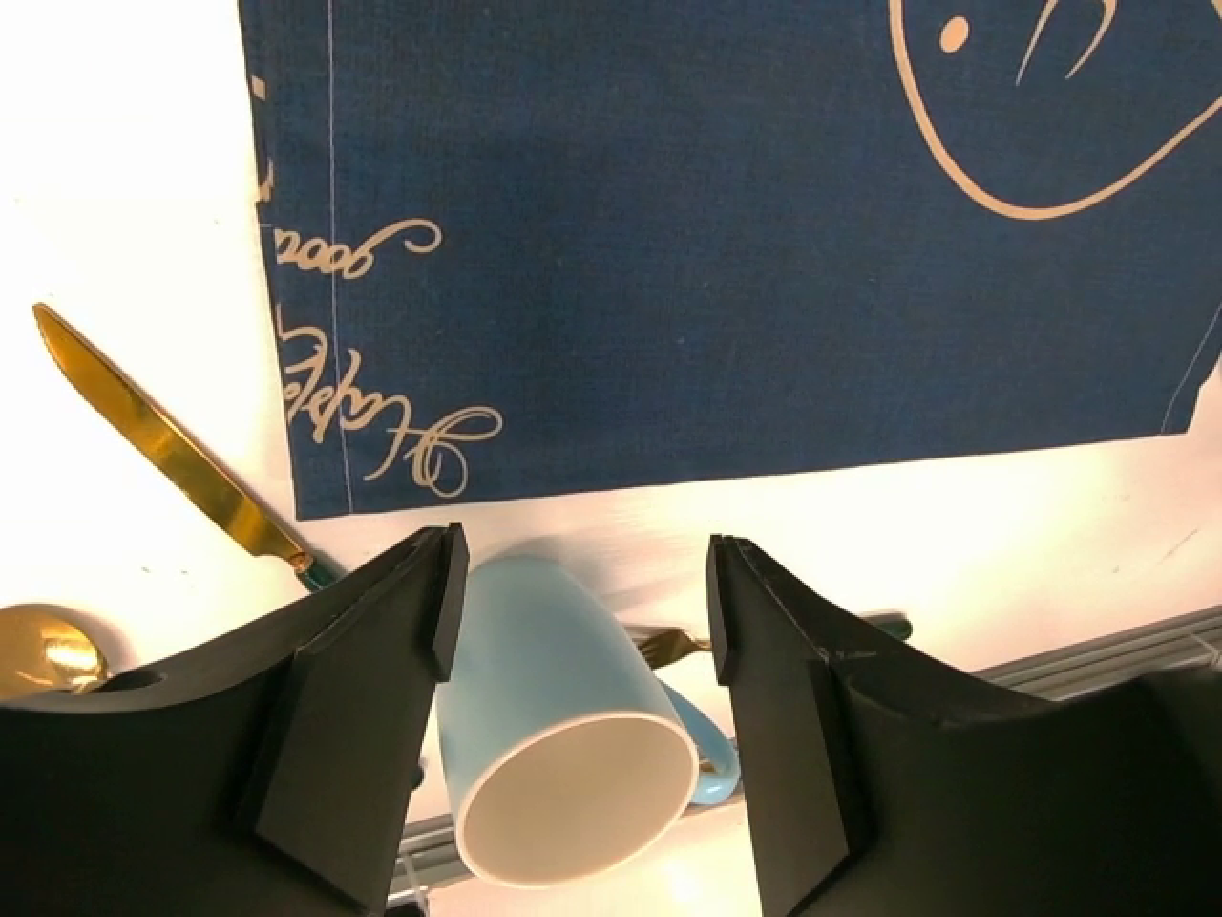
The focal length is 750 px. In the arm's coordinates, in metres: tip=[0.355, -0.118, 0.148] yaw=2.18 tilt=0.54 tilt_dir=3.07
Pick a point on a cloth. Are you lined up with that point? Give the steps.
Cloth: pixel (592, 247)
Spot straight below the gripper: (460, 349)
Error right in the image ≈ 0.048 m
Error up in the image ≈ 0.032 m
Image right, in the arm's axes = (cos(yaw), sin(yaw)) = (cos(2.18), sin(2.18)) = (-0.572, 0.820)
Image up, in the arm's axes = (-sin(yaw), cos(yaw)) = (-0.820, -0.572)
Move = error right * image right + error up * image up = 0.048 * (-0.572, 0.820) + 0.032 * (-0.820, -0.572) = (-0.054, 0.021) m
New position = tip + move = (0.355, -0.118) + (-0.054, 0.021) = (0.301, -0.097) m
Distance to move = sqrt((-0.054)^2 + 0.021^2) = 0.058 m
Lined up (within 0.02 m)? 0.058 >= 0.02, so no
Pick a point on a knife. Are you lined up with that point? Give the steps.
Knife: pixel (96, 377)
Spot straight below the gripper: (460, 349)
Error right in the image ≈ -0.112 m
Error up in the image ≈ 0.002 m
Image right, in the arm's axes = (cos(yaw), sin(yaw)) = (cos(2.18), sin(2.18)) = (-0.572, 0.820)
Image up, in the arm's axes = (-sin(yaw), cos(yaw)) = (-0.820, -0.572)
Move = error right * image right + error up * image up = -0.112 * (-0.572, 0.820) + 0.002 * (-0.820, -0.572) = (0.062, -0.093) m
New position = tip + move = (0.355, -0.118) + (0.062, -0.093) = (0.417, -0.211) m
Distance to move = sqrt(0.062^2 + (-0.093)^2) = 0.112 m
Lined up (within 0.02 m)? 0.112 >= 0.02, so no
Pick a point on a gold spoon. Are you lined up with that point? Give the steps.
Gold spoon: pixel (48, 654)
Spot straight below the gripper: (460, 349)
Error right in the image ≈ -0.154 m
Error up in the image ≈ -0.098 m
Image right, in the arm's axes = (cos(yaw), sin(yaw)) = (cos(2.18), sin(2.18)) = (-0.572, 0.820)
Image up, in the arm's axes = (-sin(yaw), cos(yaw)) = (-0.820, -0.572)
Move = error right * image right + error up * image up = -0.154 * (-0.572, 0.820) + (-0.098) * (-0.820, -0.572) = (0.168, -0.070) m
New position = tip + move = (0.355, -0.118) + (0.168, -0.070) = (0.523, -0.188) m
Distance to move = sqrt(0.168^2 + (-0.070)^2) = 0.182 m
Lined up (within 0.02 m)? 0.182 >= 0.02, so no
